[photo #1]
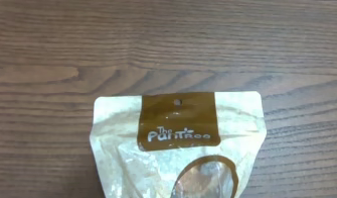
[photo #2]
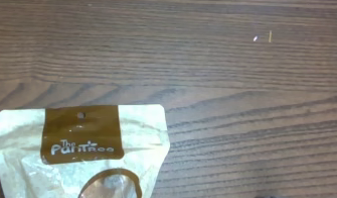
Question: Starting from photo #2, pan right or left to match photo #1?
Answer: left

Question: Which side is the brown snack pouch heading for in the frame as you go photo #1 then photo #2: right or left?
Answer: left

